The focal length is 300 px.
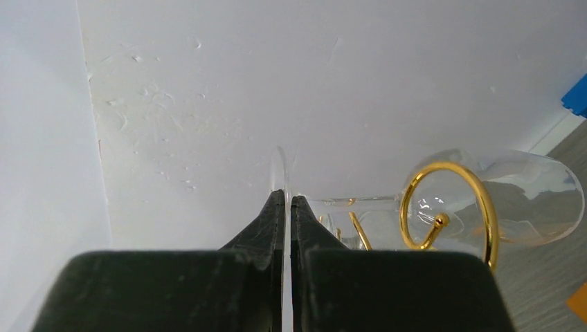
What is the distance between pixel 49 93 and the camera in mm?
326

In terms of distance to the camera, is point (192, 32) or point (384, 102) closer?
point (192, 32)

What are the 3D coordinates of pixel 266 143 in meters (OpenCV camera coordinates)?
(-0.037, -0.031, 0.395)

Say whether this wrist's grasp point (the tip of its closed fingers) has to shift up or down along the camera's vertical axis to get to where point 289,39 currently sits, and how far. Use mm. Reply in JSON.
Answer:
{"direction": "up", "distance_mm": 148}

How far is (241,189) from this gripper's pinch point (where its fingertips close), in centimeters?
30.9

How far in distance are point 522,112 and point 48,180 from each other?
2.137 feet

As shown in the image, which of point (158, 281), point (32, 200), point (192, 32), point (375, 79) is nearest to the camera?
point (158, 281)

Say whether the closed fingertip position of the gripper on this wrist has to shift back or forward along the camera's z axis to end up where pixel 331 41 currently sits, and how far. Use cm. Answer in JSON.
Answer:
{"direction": "forward", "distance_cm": 16.3}

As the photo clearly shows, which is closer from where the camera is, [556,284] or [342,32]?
[342,32]

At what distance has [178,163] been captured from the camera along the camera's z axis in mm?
404

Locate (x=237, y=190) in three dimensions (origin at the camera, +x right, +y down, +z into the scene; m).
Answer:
(-0.087, 0.035, 0.449)

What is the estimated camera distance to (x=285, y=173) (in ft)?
1.401

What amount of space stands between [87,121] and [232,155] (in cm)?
17.5

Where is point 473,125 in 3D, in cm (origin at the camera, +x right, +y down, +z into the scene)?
(24.1, -5.6, 40.2)

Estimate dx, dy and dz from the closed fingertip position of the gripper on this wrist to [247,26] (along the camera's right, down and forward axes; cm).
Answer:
(-4.4, -15.6, 14.5)

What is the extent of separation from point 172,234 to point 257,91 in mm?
311

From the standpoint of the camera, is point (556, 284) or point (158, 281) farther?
point (556, 284)

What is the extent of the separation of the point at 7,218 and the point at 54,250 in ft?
0.304

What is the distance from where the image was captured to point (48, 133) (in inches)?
14.12

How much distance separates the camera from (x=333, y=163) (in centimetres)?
42.8

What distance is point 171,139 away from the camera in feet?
1.235

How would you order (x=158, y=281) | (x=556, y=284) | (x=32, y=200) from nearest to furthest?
1. (x=158, y=281)
2. (x=556, y=284)
3. (x=32, y=200)

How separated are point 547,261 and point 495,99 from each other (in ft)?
0.722

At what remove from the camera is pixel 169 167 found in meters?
0.408

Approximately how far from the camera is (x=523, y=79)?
361mm

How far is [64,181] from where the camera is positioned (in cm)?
41.2

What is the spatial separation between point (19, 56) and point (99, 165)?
14.9cm
